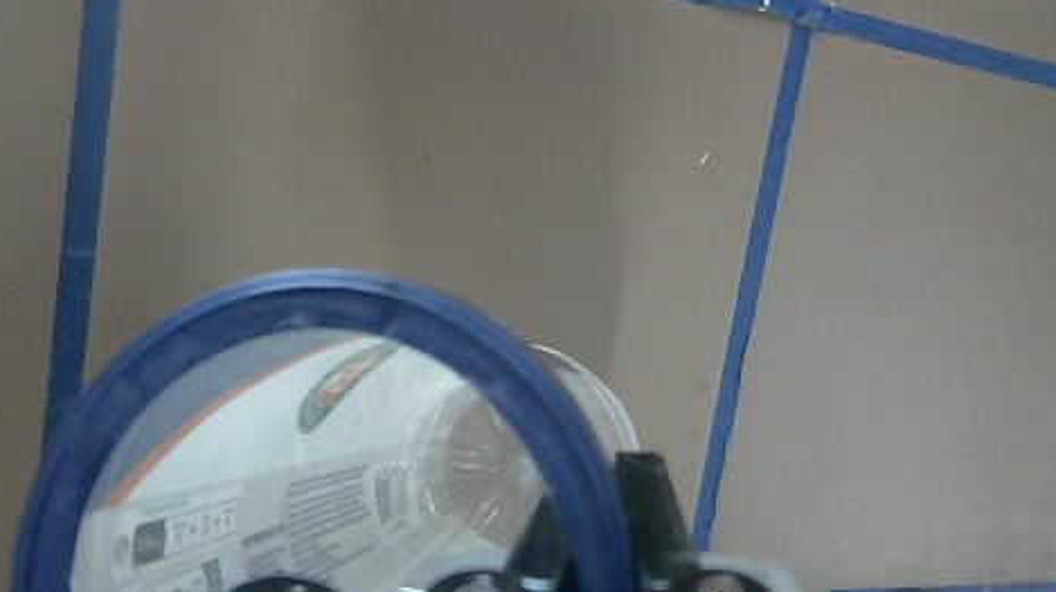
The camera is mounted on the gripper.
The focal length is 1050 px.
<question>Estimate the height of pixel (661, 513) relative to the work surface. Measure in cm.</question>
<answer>It's 21.9 centimetres up.</answer>
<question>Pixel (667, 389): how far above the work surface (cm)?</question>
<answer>Its height is 0.0 centimetres.</answer>
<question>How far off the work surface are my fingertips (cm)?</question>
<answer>The drop is 20.3 centimetres.</answer>
